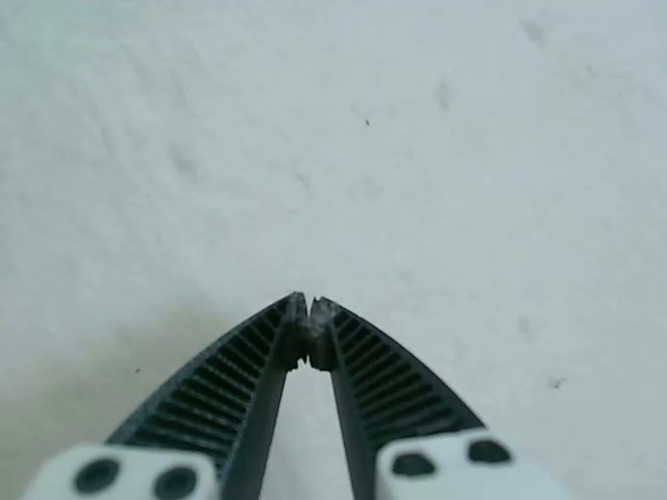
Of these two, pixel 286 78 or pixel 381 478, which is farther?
pixel 286 78

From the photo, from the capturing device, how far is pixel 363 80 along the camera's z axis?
175mm

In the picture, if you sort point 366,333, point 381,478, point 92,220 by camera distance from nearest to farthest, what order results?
point 381,478
point 366,333
point 92,220

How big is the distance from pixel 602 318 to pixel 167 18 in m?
0.188

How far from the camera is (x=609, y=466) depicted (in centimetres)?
16.0

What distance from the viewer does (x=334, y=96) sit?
0.562 ft

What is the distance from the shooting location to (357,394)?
94 mm

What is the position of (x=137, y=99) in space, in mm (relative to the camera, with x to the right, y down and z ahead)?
(-63, -47, 157)

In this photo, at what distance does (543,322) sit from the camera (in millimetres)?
168

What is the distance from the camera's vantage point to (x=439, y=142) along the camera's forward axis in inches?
6.91

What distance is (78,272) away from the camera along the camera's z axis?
5.55 inches

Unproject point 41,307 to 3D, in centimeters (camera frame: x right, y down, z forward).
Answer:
(-8.2, 1.9, 13.7)

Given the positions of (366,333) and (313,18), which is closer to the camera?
(366,333)

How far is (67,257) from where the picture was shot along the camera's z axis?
141 mm

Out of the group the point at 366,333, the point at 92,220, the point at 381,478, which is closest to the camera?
the point at 381,478

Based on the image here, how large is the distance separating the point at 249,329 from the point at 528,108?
0.143m

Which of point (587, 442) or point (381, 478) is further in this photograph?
point (587, 442)

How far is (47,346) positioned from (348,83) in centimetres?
12.9

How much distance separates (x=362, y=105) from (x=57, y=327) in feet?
0.400

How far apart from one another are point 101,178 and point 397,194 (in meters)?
0.097

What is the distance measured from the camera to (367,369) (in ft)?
0.328

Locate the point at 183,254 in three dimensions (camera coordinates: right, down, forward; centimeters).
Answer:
(-4.5, 0.4, 14.8)

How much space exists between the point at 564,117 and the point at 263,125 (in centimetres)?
12.0
